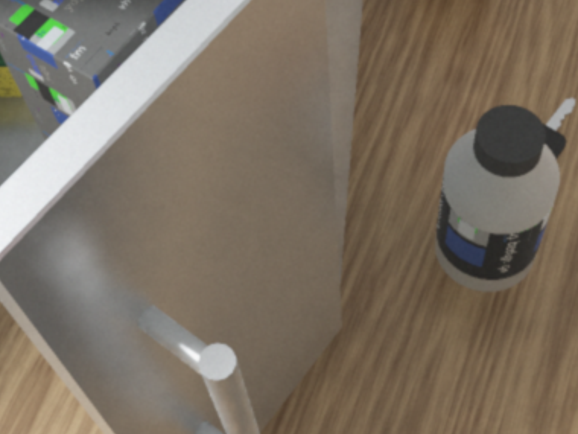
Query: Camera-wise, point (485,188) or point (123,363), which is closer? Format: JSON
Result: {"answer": "point (123,363)"}
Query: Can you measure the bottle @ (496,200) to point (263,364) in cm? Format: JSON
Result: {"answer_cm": 12.7}
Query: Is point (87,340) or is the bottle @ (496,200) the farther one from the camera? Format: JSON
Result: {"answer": "bottle @ (496,200)"}
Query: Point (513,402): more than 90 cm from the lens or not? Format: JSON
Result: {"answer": false}
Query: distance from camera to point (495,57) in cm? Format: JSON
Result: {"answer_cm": 60.0}
